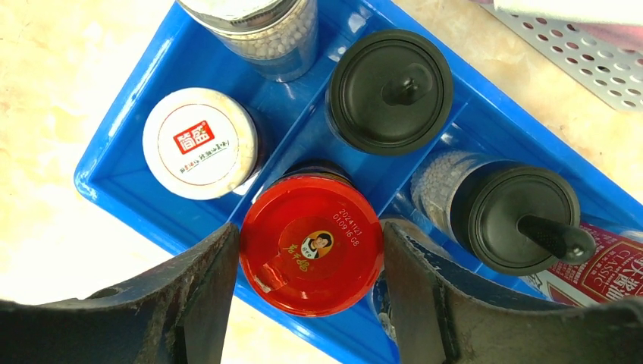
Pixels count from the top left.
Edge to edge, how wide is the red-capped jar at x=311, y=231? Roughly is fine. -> approx. 6 centimeters
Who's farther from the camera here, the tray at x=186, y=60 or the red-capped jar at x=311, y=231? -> the tray
